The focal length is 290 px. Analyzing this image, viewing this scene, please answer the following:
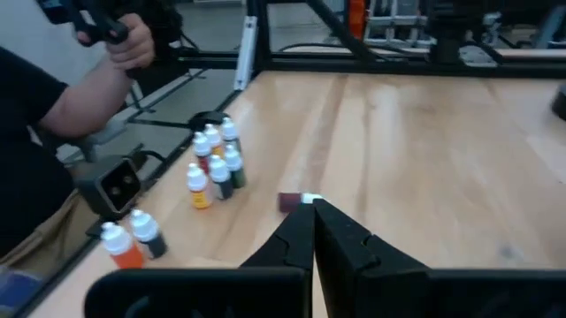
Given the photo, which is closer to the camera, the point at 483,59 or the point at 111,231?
the point at 111,231

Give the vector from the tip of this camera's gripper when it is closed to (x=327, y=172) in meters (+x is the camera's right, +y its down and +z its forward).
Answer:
(0.039, -0.004, 0.215)

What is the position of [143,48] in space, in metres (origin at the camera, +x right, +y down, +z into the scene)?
(-0.264, -0.210, 0.535)

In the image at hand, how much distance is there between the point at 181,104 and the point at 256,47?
6.860ft

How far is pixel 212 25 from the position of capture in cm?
390.2

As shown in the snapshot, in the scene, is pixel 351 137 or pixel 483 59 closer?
pixel 351 137

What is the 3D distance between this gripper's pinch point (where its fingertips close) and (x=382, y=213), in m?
0.183

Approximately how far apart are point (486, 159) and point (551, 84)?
0.289m

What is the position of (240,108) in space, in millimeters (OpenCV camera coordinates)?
(-73, -86, 475)

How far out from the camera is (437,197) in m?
0.281

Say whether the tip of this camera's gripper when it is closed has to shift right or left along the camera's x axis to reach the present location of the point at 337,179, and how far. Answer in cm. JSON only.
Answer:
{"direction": "right", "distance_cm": 4.8}

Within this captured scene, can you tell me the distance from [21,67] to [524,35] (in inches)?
143.64

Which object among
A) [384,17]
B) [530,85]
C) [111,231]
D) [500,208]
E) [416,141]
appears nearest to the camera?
[111,231]

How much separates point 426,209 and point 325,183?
0.333 feet

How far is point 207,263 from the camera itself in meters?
0.236

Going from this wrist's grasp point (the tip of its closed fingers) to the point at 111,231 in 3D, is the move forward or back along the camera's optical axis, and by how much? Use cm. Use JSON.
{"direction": "forward", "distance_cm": 10.5}

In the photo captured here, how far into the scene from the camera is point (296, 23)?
3.416 meters

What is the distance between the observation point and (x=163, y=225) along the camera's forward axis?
0.273 metres

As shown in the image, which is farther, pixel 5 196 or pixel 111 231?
pixel 5 196

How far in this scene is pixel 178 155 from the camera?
37.1 centimetres

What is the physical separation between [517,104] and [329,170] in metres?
0.329

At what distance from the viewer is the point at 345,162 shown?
0.337 m

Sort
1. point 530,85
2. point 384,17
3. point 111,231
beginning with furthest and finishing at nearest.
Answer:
point 384,17
point 530,85
point 111,231

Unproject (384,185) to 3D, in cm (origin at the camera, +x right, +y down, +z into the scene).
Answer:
(10.5, 2.8, 30.0)

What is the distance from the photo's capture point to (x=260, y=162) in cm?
34.6

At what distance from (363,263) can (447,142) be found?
1.159 ft

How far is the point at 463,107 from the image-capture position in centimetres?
42.9
